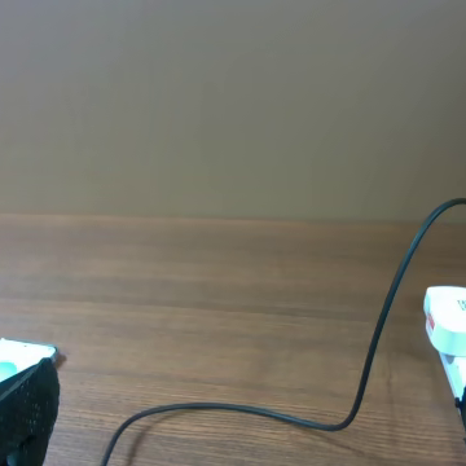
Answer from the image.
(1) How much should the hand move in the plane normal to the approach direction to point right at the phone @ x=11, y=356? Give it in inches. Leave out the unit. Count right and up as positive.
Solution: -8.7, -7.1
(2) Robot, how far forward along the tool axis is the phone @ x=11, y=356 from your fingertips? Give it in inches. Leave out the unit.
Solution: 8.4
